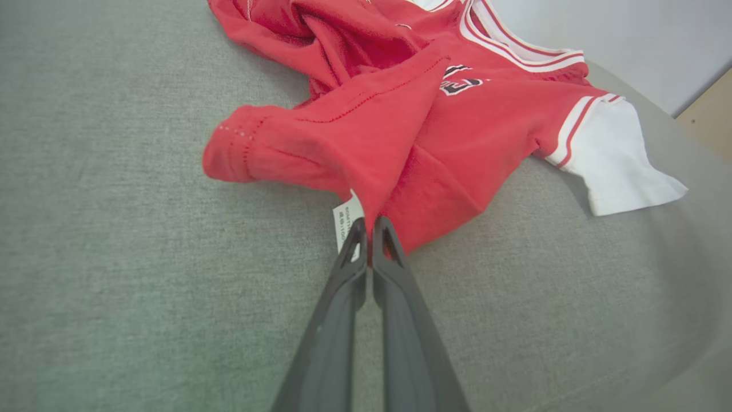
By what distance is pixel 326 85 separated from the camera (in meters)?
0.176

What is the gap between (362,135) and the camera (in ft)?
0.421

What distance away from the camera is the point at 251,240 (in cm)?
12.5

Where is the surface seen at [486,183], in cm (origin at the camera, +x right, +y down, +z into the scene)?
(6.7, -2.0, 15.8)

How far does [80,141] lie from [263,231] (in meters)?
0.103

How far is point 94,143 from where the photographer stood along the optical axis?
5.05 inches

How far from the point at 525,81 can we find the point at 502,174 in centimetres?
12.1

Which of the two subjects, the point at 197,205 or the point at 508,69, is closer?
the point at 197,205

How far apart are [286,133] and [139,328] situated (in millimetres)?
93

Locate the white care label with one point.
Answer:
(342, 220)

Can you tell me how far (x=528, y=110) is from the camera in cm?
21.6

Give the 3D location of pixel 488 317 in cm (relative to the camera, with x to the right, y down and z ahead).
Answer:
(6.0, 5.0, 13.9)

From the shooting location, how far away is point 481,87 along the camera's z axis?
0.214m

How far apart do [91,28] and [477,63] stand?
313 mm

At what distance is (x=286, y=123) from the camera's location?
0.113 metres

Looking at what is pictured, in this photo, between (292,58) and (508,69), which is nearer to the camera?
(292,58)

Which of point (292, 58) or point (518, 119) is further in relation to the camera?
point (518, 119)

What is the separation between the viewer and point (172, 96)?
0.155 m
